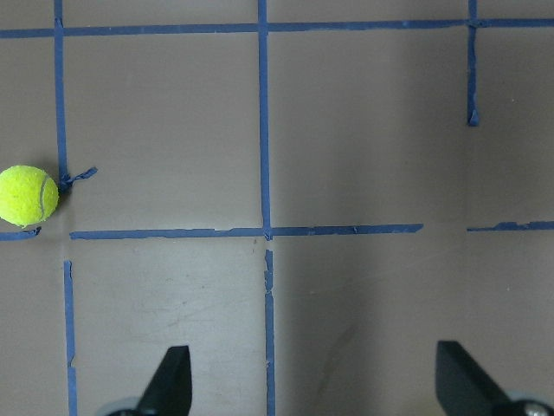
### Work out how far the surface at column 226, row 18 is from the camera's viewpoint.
468 mm

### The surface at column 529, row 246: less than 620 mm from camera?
yes

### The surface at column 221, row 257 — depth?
480 mm

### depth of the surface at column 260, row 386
486 mm

